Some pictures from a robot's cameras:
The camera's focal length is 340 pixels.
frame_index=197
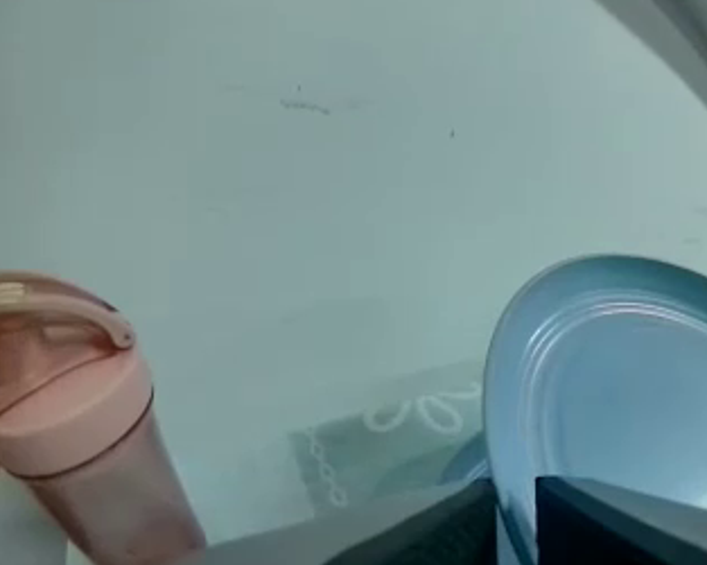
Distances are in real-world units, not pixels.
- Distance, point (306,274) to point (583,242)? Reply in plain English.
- 0.483 meters
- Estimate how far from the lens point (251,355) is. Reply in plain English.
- That's 0.422 meters.
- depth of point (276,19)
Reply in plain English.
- 0.314 meters, roughly.
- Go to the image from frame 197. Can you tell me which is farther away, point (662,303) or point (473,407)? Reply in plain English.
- Point (473,407) lies farther out.
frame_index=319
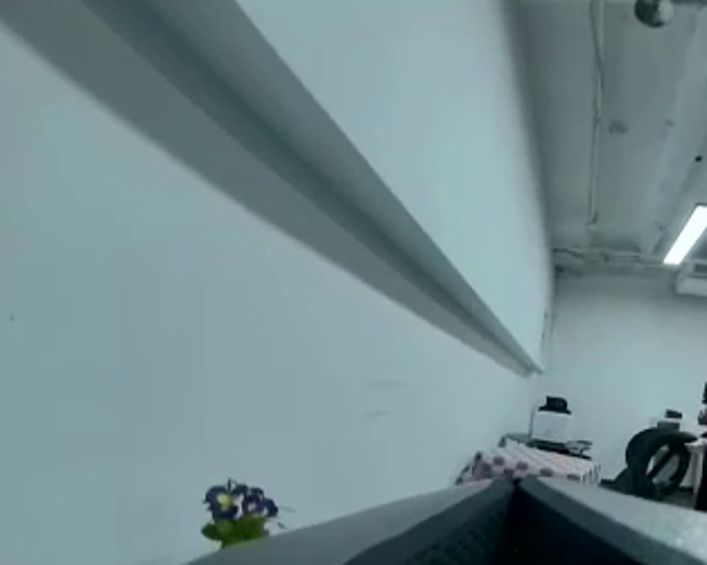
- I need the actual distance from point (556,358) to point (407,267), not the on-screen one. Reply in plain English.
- Around 4.046 meters, point to point.
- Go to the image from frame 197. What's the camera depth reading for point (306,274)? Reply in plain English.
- It's 0.412 meters away.
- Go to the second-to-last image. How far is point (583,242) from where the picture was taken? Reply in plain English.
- The depth is 0.522 meters.
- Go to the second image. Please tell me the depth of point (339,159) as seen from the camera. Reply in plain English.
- It's 0.701 meters away.
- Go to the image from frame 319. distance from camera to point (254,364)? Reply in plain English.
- Maybe 0.702 meters.
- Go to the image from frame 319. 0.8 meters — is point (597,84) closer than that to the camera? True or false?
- False.
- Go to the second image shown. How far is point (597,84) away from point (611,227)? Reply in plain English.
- The distance is about 2.284 meters.
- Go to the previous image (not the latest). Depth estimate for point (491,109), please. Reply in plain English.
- Roughly 0.396 meters.
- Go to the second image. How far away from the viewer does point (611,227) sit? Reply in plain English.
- The camera is 3.166 meters from point (611,227).
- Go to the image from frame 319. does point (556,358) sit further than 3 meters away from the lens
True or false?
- True.
